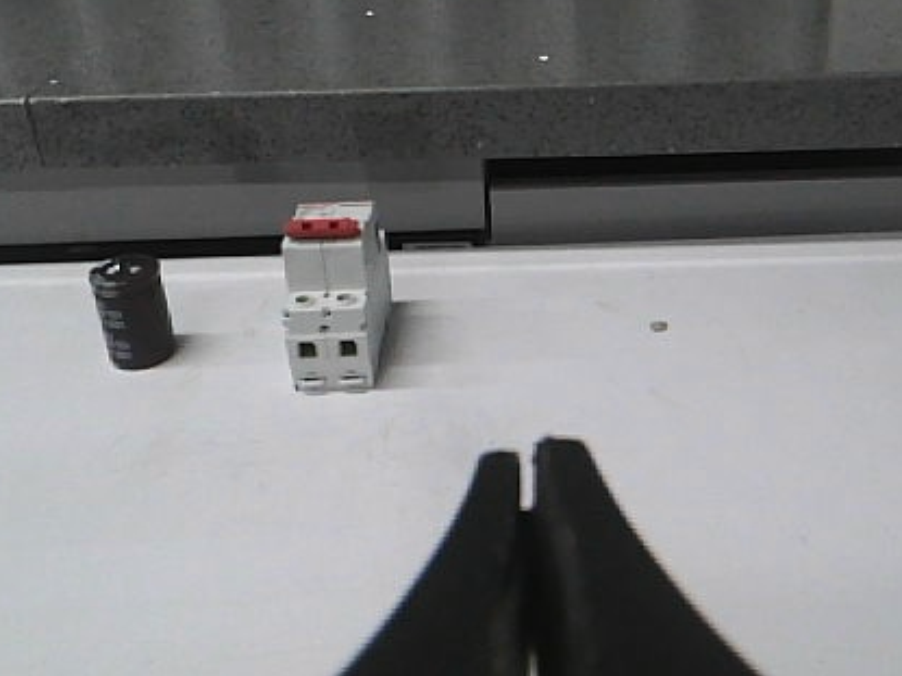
If a scanner moves across this frame right to left, which of the white boxy breaker or the small black cylinder at 133,314 gets scanned earlier?
A: the small black cylinder B: the white boxy breaker
B
Seen by the camera, which item is not farther right, the small black cylinder at 133,314 or the white boxy breaker?
A: the white boxy breaker B: the small black cylinder
B
